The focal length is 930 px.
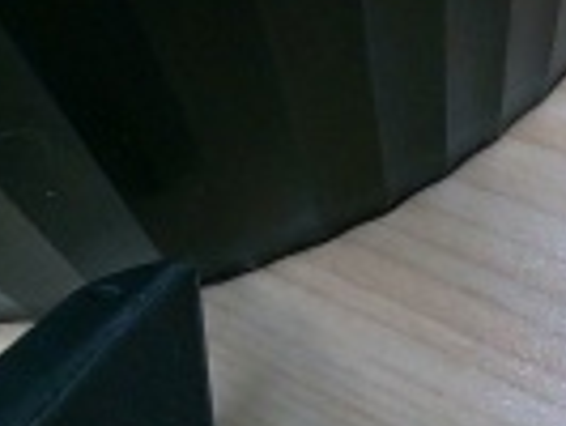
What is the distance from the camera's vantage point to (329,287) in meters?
0.111

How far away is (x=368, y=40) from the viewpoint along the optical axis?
8.6cm

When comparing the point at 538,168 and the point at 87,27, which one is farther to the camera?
the point at 538,168

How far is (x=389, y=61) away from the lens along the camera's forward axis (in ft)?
0.295

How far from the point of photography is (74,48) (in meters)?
0.075

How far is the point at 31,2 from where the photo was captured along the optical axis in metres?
0.071

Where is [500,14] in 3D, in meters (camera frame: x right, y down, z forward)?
(0.023, -0.021, 0.094)

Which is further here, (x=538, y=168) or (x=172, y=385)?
(x=538, y=168)

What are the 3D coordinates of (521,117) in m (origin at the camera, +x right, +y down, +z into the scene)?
(0.031, -0.013, 0.118)

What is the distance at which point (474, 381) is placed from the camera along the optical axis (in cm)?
10.2

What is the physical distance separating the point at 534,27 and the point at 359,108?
0.080 feet

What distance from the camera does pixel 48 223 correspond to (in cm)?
9.6

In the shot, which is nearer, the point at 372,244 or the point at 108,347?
the point at 108,347

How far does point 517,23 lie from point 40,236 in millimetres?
53

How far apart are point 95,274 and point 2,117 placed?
2.0 centimetres

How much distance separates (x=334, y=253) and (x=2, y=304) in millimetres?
36

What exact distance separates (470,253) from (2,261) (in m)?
0.051

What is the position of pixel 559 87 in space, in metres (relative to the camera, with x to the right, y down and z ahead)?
(0.037, -0.017, 0.120)

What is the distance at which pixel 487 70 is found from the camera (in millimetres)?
101

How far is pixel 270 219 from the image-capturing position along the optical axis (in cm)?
10.4

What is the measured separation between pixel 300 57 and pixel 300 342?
0.038 metres
